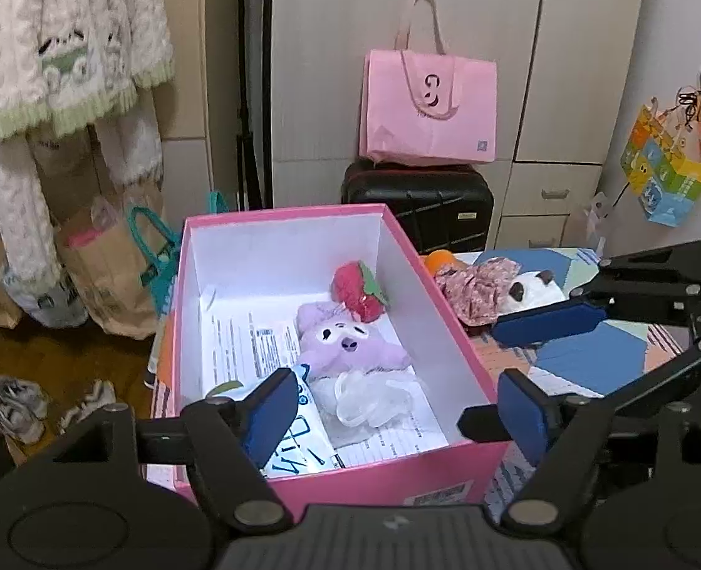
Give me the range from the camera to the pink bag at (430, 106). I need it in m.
1.000m
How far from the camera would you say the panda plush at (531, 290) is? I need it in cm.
43.6cm
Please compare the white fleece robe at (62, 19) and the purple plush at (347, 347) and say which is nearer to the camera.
the purple plush
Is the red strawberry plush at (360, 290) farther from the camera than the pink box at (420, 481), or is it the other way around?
the red strawberry plush
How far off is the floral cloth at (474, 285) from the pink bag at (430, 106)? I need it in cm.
67.8cm
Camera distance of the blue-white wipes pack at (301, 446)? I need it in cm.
31.8cm
